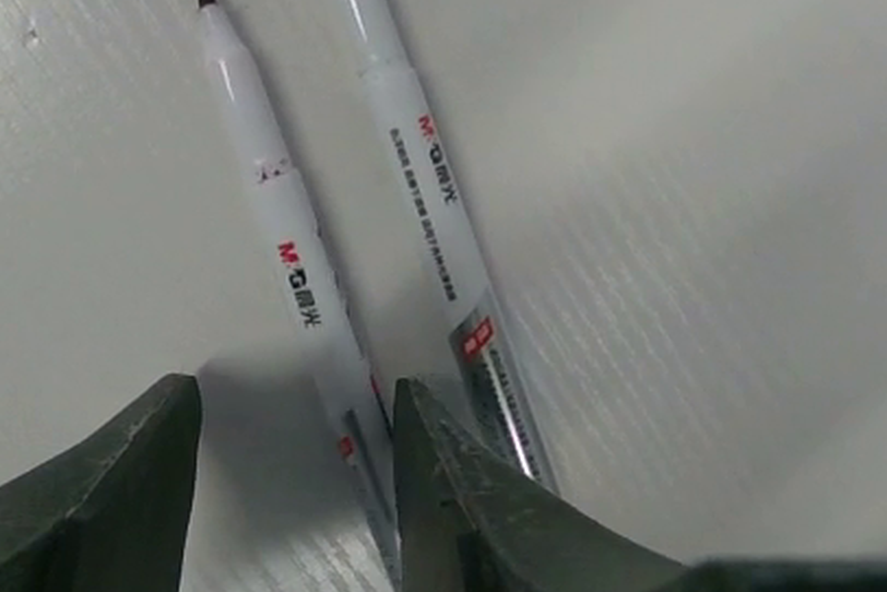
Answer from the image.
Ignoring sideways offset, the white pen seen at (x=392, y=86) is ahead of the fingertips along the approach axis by 3.5cm.
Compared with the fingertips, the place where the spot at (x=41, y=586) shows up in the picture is lower.
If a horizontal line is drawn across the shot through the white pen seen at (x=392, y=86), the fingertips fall below it.
